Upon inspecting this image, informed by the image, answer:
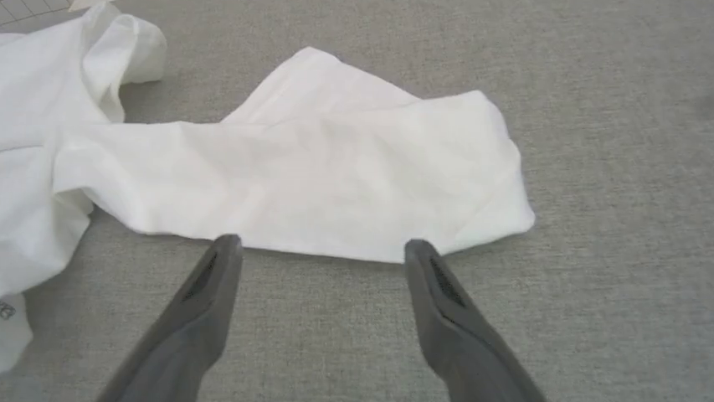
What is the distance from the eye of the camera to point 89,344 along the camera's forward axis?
0.160 metres

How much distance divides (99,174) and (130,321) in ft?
0.227

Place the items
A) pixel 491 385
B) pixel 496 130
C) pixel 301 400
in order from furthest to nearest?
pixel 496 130, pixel 301 400, pixel 491 385

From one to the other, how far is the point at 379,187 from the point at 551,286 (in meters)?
0.071

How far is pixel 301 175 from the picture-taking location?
17.1 cm

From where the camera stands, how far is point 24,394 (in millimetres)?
152

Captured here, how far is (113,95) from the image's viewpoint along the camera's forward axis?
0.207 metres

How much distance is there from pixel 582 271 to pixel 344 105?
0.122 meters

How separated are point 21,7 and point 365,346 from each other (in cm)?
108.1

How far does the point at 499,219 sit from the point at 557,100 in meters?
0.077

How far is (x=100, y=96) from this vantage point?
0.664 feet

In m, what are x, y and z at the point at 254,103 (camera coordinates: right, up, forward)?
(-0.053, 0.051, 0.212)

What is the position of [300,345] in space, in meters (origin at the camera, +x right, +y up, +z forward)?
(-0.021, -0.055, 0.153)

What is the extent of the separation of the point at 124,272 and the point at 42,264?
0.032 metres

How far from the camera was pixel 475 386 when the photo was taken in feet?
0.240

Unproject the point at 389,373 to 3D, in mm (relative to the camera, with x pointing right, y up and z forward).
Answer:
(12, -61, 146)

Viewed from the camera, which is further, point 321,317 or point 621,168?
point 621,168

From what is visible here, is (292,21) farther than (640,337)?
Yes

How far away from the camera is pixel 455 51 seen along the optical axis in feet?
0.735

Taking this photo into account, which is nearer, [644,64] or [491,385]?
[491,385]

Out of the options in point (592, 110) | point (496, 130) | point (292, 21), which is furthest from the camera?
point (292, 21)

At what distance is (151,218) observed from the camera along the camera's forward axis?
6.95 inches

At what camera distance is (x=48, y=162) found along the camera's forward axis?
179 mm
